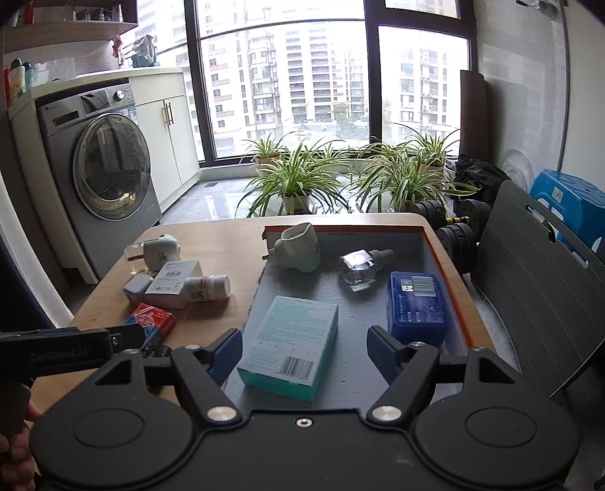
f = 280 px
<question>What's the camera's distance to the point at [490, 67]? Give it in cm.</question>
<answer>~111.1cm</answer>
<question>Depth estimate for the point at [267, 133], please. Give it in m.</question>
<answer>~1.807m</answer>
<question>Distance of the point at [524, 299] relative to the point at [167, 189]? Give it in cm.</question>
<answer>~177.6cm</answer>
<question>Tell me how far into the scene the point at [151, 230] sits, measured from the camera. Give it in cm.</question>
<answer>~54.1cm</answer>
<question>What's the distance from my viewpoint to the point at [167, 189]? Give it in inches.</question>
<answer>~59.4in</answer>
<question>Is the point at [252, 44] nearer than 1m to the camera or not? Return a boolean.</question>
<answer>False</answer>
